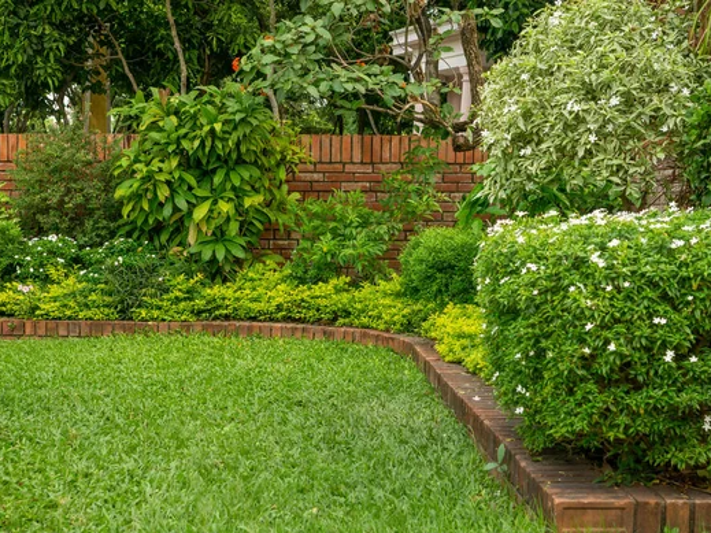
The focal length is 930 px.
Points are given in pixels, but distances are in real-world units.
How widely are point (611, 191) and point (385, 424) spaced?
7.13 feet

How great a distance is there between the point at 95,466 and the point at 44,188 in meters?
5.73

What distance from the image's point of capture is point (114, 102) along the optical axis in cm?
2165

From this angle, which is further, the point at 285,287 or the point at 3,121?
the point at 3,121

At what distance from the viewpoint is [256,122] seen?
836cm

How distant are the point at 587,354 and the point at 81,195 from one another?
6.74m

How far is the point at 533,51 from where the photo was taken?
6.43 m

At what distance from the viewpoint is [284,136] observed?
29.2ft

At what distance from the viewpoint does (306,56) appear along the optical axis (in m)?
8.31

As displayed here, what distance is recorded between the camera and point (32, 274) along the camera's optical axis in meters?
8.35

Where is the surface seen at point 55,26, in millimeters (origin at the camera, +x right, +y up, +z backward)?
(-3747, 2996, -11743)

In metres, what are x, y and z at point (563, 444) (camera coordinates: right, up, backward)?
(0.79, -0.67, -3.52)

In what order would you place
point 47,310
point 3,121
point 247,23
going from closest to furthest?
1. point 47,310
2. point 247,23
3. point 3,121

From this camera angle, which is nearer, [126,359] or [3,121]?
[126,359]

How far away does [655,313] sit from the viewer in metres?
3.03

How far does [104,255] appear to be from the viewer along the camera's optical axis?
8.38 meters

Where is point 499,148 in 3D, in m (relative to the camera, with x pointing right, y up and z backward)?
(0.94, 0.77, -6.09)

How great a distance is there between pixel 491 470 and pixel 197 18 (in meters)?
9.81

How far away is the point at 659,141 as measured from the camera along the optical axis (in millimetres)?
5926

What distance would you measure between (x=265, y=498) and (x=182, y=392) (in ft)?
6.68

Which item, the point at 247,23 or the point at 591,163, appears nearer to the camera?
the point at 591,163

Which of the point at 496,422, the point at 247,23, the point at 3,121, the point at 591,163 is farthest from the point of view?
the point at 3,121

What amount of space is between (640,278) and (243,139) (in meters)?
5.76
